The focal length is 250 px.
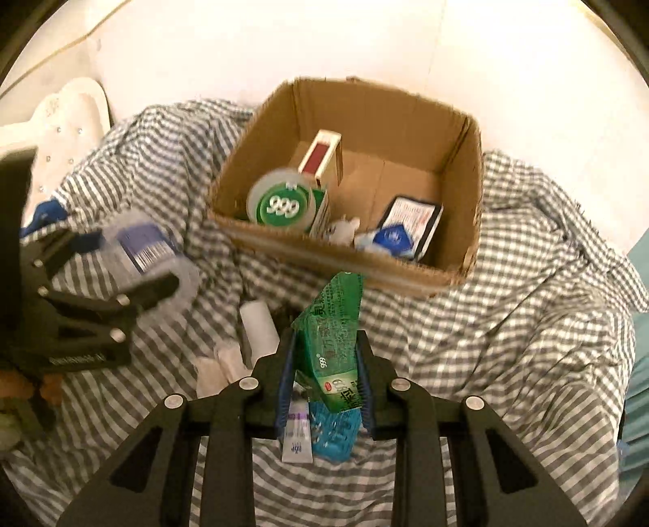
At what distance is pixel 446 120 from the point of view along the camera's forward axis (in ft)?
0.91

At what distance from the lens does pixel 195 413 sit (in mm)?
63

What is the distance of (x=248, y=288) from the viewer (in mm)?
315

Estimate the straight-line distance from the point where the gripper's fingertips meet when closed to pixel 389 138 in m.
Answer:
0.34

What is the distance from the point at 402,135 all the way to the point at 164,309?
406mm

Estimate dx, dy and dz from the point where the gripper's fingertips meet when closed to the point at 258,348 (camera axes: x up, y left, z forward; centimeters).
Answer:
(-4.9, 6.7, 12.6)

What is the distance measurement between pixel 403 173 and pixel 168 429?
1.400ft

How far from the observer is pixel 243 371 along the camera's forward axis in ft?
0.74

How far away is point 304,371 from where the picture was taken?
0.11m

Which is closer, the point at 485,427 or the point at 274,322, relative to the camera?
the point at 485,427

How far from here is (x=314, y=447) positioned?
0.22 metres

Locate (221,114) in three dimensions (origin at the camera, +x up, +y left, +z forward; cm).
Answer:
(32.4, 20.8, 41.9)

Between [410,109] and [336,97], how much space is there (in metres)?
0.11

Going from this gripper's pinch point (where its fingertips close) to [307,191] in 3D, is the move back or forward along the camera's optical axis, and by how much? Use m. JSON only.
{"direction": "forward", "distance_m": 0.142}

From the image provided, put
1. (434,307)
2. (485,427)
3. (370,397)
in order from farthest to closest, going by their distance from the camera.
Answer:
1. (434,307)
2. (370,397)
3. (485,427)

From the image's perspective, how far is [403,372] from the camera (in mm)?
274

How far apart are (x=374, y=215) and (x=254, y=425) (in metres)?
0.33

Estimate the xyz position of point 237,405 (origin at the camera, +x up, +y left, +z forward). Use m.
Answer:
(-0.042, 0.025, 0.064)

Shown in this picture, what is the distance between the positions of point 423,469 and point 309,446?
0.23 metres

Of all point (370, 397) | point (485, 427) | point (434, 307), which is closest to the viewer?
point (485, 427)

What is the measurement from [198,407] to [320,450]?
218mm

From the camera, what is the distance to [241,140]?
0.886 ft

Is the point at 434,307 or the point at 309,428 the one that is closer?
the point at 309,428

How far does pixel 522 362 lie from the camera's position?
244mm

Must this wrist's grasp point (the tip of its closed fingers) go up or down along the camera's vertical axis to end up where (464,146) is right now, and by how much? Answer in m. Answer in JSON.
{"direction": "up", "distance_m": 0.215}

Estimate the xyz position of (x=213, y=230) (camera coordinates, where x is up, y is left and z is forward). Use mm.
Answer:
(54, 147, 319)
